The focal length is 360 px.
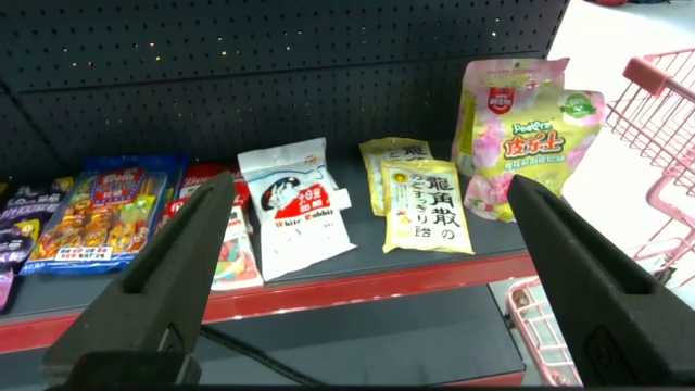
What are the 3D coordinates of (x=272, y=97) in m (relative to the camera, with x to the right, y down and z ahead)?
(-0.125, -0.178, 0.597)

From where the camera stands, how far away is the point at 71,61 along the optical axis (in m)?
0.514

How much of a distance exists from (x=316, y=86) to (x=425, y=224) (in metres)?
0.290

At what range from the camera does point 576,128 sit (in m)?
0.477

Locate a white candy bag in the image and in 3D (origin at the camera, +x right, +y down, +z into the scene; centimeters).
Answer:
[294,206], at (-7.7, 0.5, 53.3)

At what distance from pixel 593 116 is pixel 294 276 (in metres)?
0.455

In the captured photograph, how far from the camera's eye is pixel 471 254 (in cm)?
52.2

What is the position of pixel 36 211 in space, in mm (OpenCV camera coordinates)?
(-489, 12, 561)

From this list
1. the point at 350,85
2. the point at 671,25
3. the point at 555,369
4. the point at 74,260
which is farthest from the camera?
the point at 671,25

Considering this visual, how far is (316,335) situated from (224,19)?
26.00 inches

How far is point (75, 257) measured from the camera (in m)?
0.483

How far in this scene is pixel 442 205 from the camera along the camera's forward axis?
0.558 meters

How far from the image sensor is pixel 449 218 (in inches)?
21.38

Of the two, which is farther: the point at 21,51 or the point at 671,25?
the point at 671,25

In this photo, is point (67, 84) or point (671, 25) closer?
point (67, 84)

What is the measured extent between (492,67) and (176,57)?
47.0 cm

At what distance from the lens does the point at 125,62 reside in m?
0.527

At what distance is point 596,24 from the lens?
8.568 ft
